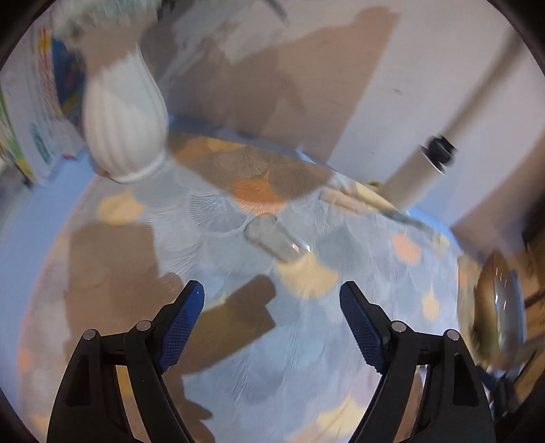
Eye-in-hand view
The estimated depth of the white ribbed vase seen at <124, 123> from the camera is 0.13 meters.
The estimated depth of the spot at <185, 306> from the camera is 0.09 meters.
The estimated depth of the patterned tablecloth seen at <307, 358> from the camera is 0.14 meters.
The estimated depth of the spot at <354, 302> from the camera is 0.09 meters.
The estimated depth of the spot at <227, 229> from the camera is 0.18 meters.
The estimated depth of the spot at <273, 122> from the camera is 0.26 meters.
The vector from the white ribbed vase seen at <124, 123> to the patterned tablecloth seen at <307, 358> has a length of 0.24 meters.
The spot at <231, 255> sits 0.17 meters from the camera.
